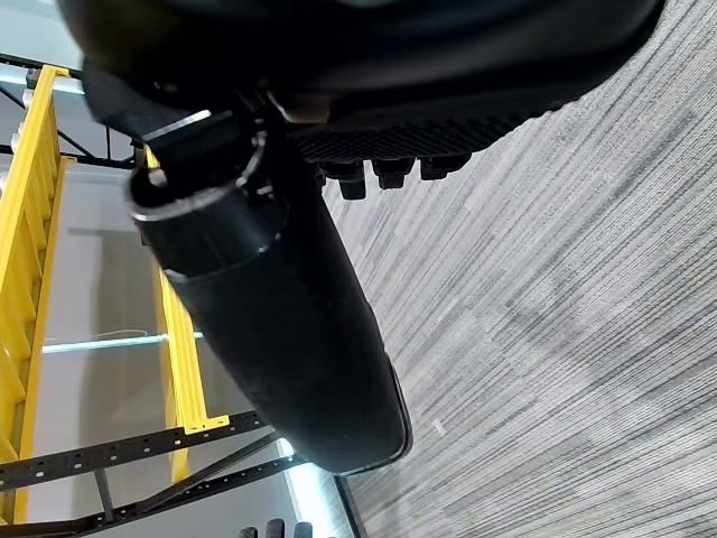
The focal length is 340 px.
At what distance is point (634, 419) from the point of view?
53.5 centimetres

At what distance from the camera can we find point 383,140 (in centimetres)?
6.6

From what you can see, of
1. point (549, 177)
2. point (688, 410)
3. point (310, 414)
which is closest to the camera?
point (310, 414)

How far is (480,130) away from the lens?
0.06 m

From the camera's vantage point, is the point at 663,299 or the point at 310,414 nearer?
the point at 310,414

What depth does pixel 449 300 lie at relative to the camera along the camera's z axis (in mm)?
849

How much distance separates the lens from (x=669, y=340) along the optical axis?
498 millimetres

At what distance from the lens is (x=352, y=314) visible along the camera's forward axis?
0.08m

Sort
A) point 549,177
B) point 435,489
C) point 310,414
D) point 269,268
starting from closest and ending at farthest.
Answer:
point 269,268, point 310,414, point 549,177, point 435,489

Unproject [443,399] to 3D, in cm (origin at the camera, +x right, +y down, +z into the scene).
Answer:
(22.1, 31.2, 87.4)

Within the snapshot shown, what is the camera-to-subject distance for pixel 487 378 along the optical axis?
75.7 centimetres

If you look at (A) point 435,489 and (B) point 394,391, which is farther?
(A) point 435,489

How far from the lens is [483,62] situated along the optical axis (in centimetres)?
4.8

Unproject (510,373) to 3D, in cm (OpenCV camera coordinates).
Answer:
(32.1, 20.0, 71.2)

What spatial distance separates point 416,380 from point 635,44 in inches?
38.47

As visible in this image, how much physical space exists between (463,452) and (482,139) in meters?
0.91

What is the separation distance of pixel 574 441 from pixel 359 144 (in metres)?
0.74

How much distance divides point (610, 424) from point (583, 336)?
0.479 feet

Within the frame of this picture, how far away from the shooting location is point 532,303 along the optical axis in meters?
0.67

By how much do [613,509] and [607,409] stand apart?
0.17 meters

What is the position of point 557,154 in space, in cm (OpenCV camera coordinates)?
(36.7, -22.8, 62.6)

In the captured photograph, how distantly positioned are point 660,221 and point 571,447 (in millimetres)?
411

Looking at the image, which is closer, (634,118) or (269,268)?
(269,268)
